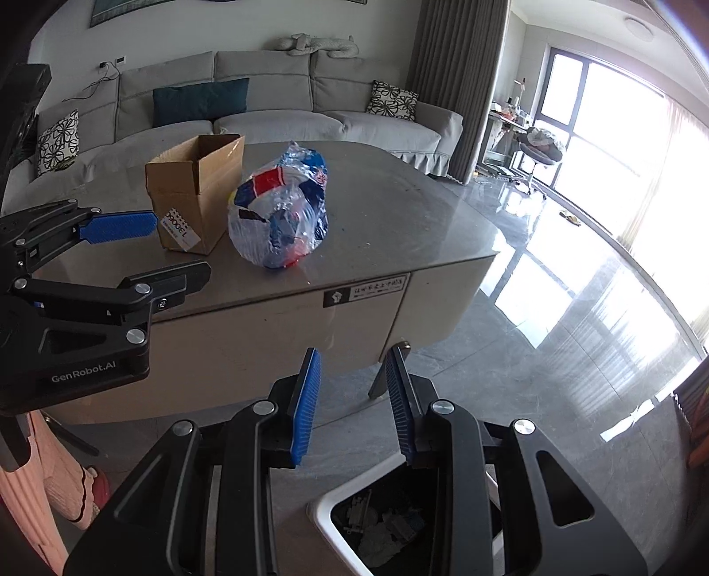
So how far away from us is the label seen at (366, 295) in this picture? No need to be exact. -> 35 cm
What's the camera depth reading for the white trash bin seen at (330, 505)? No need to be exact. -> 23 cm
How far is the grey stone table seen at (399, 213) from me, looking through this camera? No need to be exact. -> 46 cm
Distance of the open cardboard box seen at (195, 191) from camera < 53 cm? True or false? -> true
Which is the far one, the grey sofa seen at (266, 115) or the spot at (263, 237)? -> the grey sofa seen at (266, 115)
